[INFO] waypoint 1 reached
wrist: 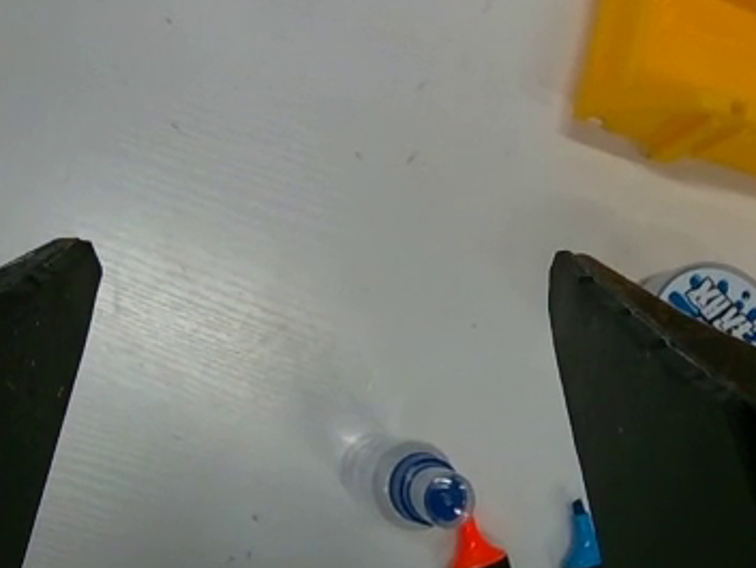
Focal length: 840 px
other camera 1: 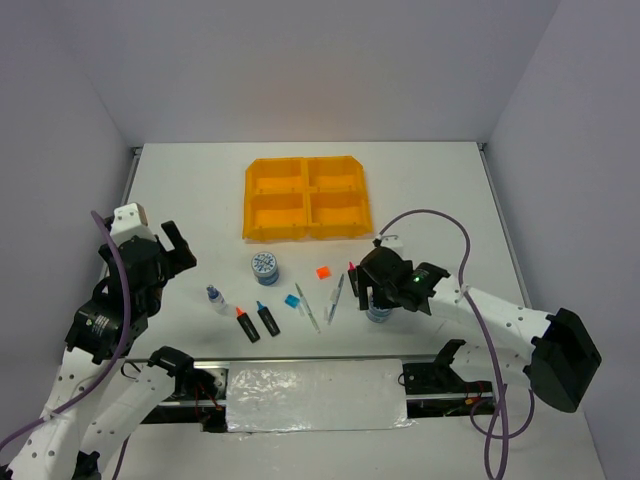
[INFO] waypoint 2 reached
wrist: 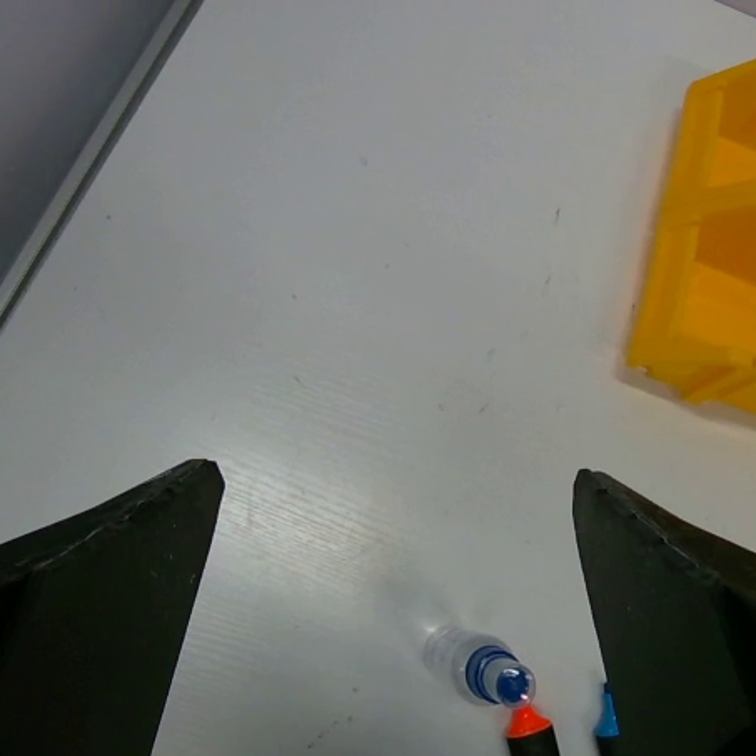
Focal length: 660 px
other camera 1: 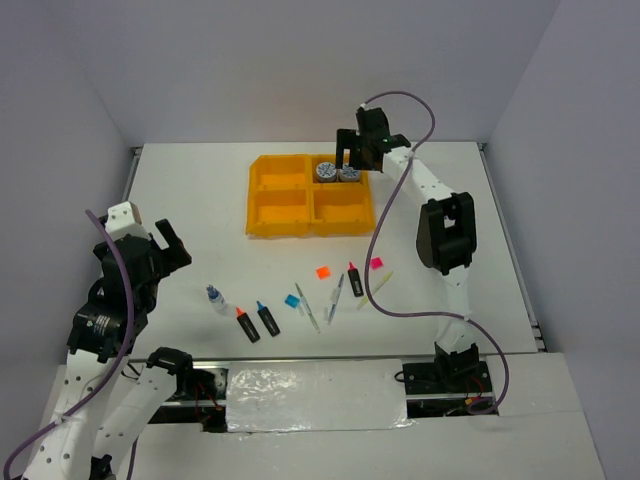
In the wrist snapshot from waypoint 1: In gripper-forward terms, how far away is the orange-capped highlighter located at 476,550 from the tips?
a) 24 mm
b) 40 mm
a) 24 mm
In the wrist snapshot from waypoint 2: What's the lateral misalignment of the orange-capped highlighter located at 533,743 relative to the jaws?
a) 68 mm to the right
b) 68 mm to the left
a) 68 mm to the right
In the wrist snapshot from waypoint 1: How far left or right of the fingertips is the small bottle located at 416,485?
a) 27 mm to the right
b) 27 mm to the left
a) 27 mm to the right
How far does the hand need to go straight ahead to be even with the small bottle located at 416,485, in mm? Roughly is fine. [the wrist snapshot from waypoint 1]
12 mm
